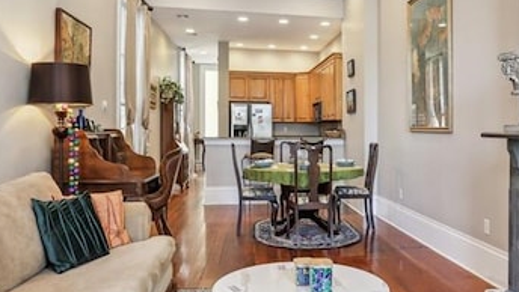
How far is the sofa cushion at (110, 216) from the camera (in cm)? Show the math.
Edge pixels: (105, 192), (121, 245)
Physical size ≈ 33.3 cm
Size in pixels = √((121 - 105)² + (245 - 192)²) = 55 px
Focal length ≈ 450 px
Distance = focal length · physical size / size in pixels = 450 · 33.3 / 55 = 272.5 cm
